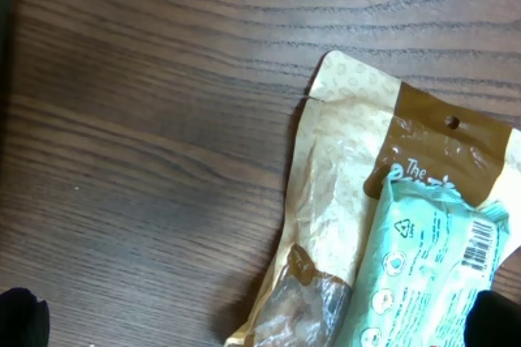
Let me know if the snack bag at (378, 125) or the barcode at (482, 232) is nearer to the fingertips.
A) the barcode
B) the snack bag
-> B)
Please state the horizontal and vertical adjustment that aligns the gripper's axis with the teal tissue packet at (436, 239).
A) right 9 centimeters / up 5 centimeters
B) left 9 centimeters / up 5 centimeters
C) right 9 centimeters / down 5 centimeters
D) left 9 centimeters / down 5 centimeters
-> C)
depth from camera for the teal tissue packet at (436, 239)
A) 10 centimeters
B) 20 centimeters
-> B)
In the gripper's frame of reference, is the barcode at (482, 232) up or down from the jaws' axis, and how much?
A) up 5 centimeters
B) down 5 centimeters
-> B)
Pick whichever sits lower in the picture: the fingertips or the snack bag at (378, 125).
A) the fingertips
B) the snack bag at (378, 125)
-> A)
